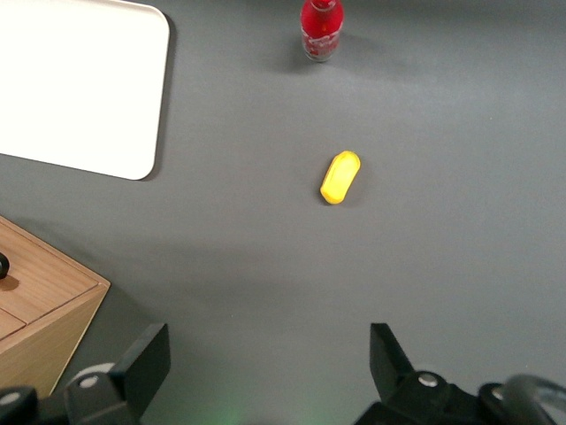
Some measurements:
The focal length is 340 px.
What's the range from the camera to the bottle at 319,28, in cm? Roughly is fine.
39 centimetres
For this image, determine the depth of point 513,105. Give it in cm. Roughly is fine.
51 centimetres
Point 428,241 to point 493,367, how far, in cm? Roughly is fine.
26 centimetres
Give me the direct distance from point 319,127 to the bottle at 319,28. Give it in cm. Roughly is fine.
16 centimetres
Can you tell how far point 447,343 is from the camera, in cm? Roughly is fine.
58 centimetres
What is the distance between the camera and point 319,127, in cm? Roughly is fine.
53 centimetres
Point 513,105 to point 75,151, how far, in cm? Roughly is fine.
70 centimetres
